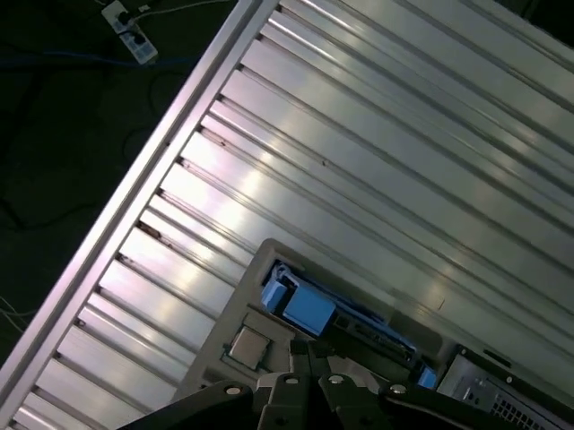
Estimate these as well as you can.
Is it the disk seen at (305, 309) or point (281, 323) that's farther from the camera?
Point (281, 323)

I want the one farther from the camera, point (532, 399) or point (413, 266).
Point (413, 266)

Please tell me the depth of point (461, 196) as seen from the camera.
383 mm

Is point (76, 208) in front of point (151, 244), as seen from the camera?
No

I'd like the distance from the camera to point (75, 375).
364 mm

